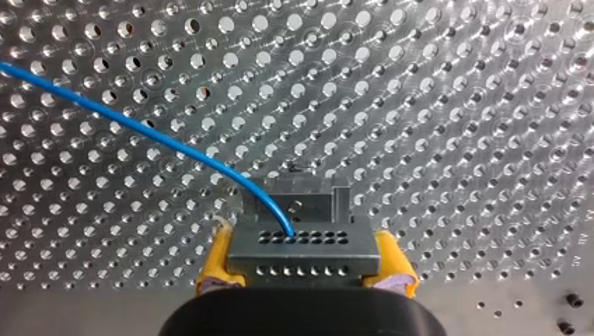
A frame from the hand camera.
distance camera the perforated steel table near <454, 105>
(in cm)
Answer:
26.7 centimetres
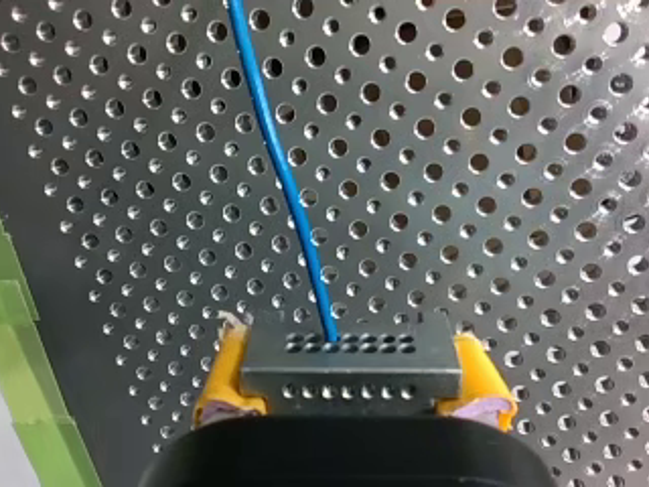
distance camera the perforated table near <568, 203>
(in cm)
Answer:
26.8 centimetres
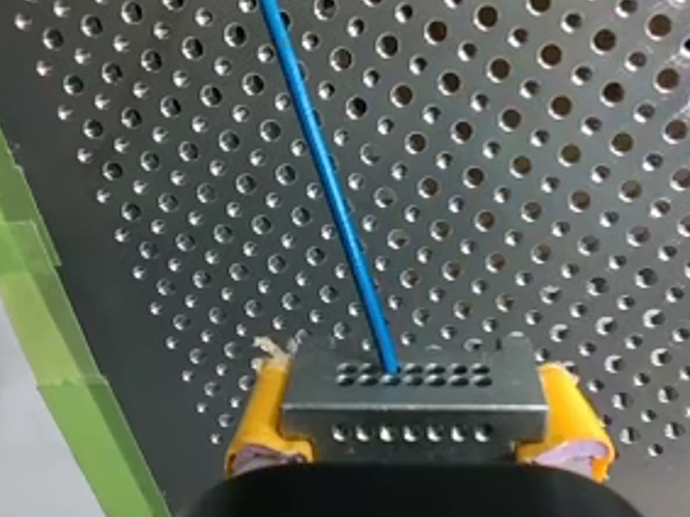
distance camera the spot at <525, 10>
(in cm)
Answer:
27.5 centimetres
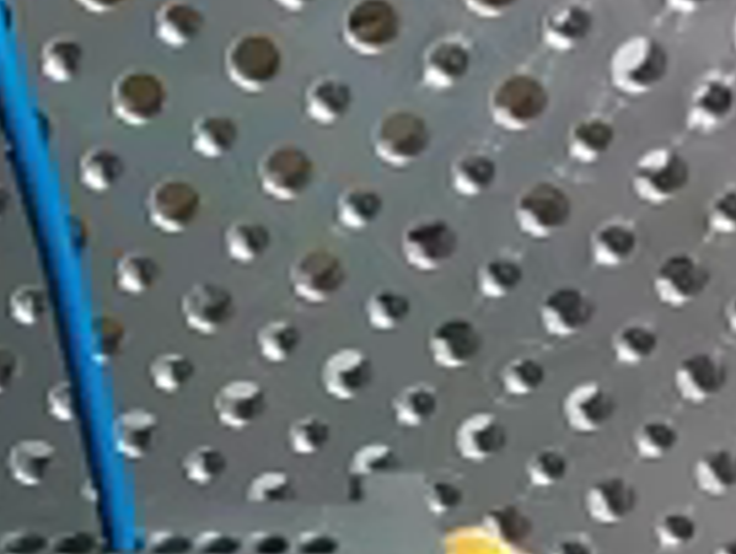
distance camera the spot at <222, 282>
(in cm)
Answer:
28.3 centimetres
